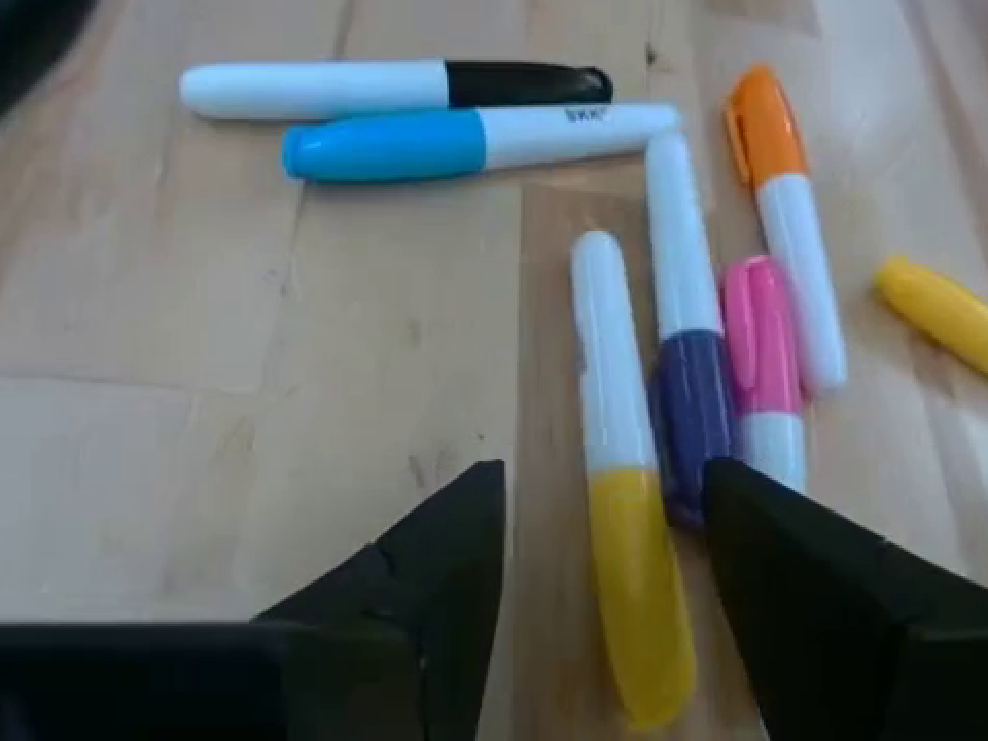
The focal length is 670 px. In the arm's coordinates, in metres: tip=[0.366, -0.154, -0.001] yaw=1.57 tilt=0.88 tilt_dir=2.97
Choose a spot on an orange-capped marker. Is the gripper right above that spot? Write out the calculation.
Orange-capped marker: at (758, 114)
Going straight down, the gripper lands at: (611, 493)
Offset right in the image ≈ 0.040 m
Offset up in the image ≈ 0.096 m
Image right, in the arm's axes = (cos(yaw), sin(yaw)) = (cos(1.57), sin(1.57)) = (0.001, 1.000)
Image up, in the arm's axes = (-sin(yaw), cos(yaw)) = (-1.000, 0.001)
Move = offset right × image right + offset up × image up = 0.040 × (0.001, 1.000) + 0.096 × (-1.000, 0.001) = (-0.096, 0.040) m
Goal = tip + move = (0.366, -0.154) + (-0.096, 0.040) = (0.270, -0.114) m
Distance to move = √((-0.096)² + 0.040²) = 0.104 m
Lined up (within 0.02 m)? 0.104 ≥ 0.02, so no
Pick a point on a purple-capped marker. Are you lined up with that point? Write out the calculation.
Purple-capped marker: at (694, 402)
Going straight down, the gripper lands at: (611, 493)
Offset right in the image ≈ 0.016 m
Offset up in the image ≈ 0.018 m
Image right, in the arm's axes = (cos(yaw), sin(yaw)) = (cos(1.57), sin(1.57)) = (0.001, 1.000)
Image up, in the arm's axes = (-sin(yaw), cos(yaw)) = (-1.000, 0.001)
Move = offset right × image right + offset up × image up = 0.016 × (0.001, 1.000) + 0.018 × (-1.000, 0.001) = (-0.018, 0.016) m
Goal = tip + move = (0.366, -0.154) + (-0.018, 0.016) = (0.348, -0.138) m
Distance to move = √((-0.018)² + 0.016²) = 0.024 m
Lined up (within 0.02 m)? 0.024 ≥ 0.02, so no
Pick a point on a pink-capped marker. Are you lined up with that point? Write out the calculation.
Pink-capped marker: at (758, 297)
Going straight down, the gripper lands at: (611, 493)
Offset right in the image ≈ 0.032 m
Offset up in the image ≈ 0.042 m
Image right, in the arm's axes = (cos(yaw), sin(yaw)) = (cos(1.57), sin(1.57)) = (0.001, 1.000)
Image up, in the arm's axes = (-sin(yaw), cos(yaw)) = (-1.000, 0.001)
Move = offset right × image right + offset up × image up = 0.032 × (0.001, 1.000) + 0.042 × (-1.000, 0.001) = (-0.042, 0.032) m
Goal = tip + move = (0.366, -0.154) + (-0.042, 0.032) = (0.324, -0.122) m
Distance to move = √((-0.042)² + 0.032²) = 0.053 m
Lined up (within 0.02 m)? 0.053 ≥ 0.02, so no
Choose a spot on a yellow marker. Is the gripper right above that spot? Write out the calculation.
Yellow marker: at (937, 305)
Going straight down, the gripper lands at: (611, 493)
Offset right in the image ≈ 0.078 m
Offset up in the image ≈ 0.049 m
Image right, in the arm's axes = (cos(yaw), sin(yaw)) = (cos(1.57), sin(1.57)) = (0.001, 1.000)
Image up, in the arm's axes = (-sin(yaw), cos(yaw)) = (-1.000, 0.001)
Move = offset right × image right + offset up × image up = 0.078 × (0.001, 1.000) + 0.049 × (-1.000, 0.001) = (-0.049, 0.078) m
Goal = tip + move = (0.366, -0.154) + (-0.049, 0.078) = (0.317, -0.076) m
Distance to move = √((-0.049)² + 0.078²) = 0.092 m
Lined up (within 0.02 m)? 0.092 ≥ 0.02, so no
